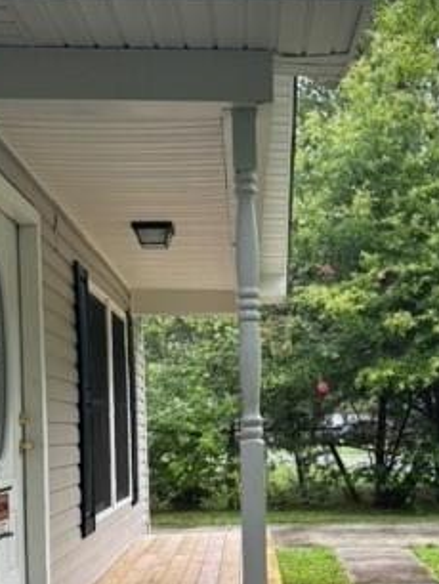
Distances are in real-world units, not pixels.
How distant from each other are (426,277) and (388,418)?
2240mm

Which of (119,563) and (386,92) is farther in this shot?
(386,92)

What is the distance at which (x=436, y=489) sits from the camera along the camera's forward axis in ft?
40.2

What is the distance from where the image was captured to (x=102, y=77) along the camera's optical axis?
268 cm

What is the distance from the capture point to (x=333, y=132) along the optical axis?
12427 millimetres

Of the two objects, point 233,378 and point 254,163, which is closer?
point 254,163

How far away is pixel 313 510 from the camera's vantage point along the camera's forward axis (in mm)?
11943

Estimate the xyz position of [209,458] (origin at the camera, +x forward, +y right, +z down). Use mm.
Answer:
(11545, -136, 2199)

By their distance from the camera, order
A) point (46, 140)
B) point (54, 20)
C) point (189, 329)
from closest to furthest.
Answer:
point (54, 20) < point (46, 140) < point (189, 329)

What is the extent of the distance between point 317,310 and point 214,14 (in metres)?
9.75

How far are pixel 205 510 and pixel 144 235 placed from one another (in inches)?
289

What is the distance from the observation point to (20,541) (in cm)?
383

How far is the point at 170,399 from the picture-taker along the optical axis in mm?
11952

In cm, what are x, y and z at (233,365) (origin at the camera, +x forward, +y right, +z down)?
(1224, 20, 102)

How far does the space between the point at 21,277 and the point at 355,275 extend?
805cm

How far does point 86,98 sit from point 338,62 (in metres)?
0.75

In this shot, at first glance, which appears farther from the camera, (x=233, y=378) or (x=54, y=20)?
(x=233, y=378)

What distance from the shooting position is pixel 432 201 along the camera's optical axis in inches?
456

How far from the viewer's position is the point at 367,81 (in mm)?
12203

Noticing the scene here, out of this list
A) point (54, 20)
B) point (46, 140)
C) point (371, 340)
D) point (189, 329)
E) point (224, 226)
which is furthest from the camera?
point (189, 329)

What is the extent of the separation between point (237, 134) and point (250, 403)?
826 mm

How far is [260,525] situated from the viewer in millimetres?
2563

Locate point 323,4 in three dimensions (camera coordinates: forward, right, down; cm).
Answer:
(237, 28, -75)
